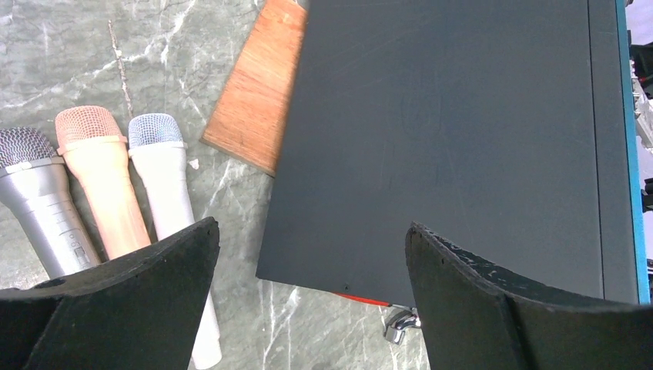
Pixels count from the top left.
Q1. Quick one: is the peach mic at (x=92, y=140) leftward of the tool tip?
A1. Yes.

Q2. Tell me the sideways offset of the wooden board at (x=243, y=131) relative to the end effector. Reply in plain English.
A2. Just about 3.3 inches to the left.

Q3. Along the approach direction, how far must the gripper still advance to reach the wooden board at (x=243, y=131)? Reply in plain English.
A3. About 7.6 inches, forward only.

Q4. State the lateral offset of the microphone at (x=35, y=190) with respect to the gripper tips. Reply in plain English.
A4. My estimate is 8.1 inches to the left.

Q5. How far is it, along the gripper's heading, from the fingertips to the microphone at (x=35, y=190)? Reply in plain English.
A5. Around 2.6 inches to go.

Q6. What is the distance between the camera and the peach mic at (x=92, y=140)? Reply in plain English.
A6. I'd say 10.1 inches.

